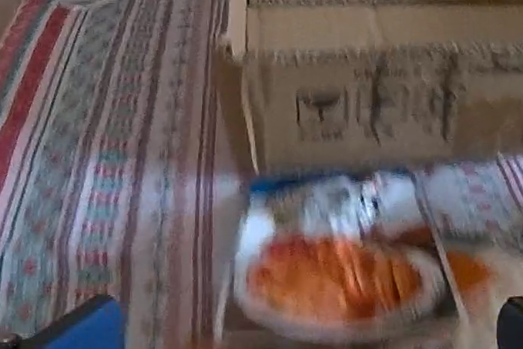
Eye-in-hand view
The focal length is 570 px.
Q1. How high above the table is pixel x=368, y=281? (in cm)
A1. 2.9

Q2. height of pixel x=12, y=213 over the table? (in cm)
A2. 0.0

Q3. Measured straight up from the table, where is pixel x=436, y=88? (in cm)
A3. 5.2

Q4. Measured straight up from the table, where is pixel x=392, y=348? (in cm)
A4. 2.4

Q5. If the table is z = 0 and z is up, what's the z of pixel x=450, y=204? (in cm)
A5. 0.0

